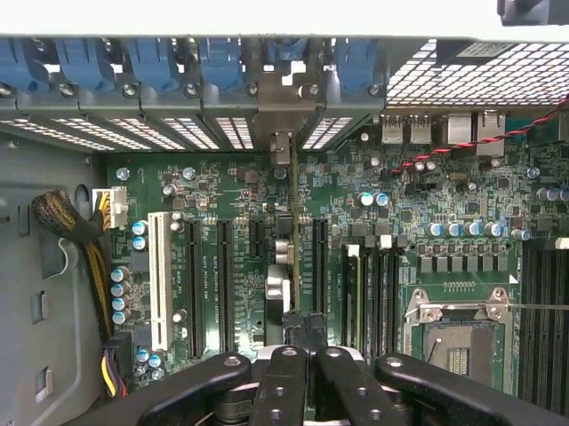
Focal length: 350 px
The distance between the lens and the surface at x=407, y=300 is 235 mm.
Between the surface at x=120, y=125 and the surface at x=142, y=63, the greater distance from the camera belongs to the surface at x=120, y=125.
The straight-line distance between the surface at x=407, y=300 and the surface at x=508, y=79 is 144 mm.
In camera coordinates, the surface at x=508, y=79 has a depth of 153 mm.
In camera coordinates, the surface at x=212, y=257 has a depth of 228 mm.
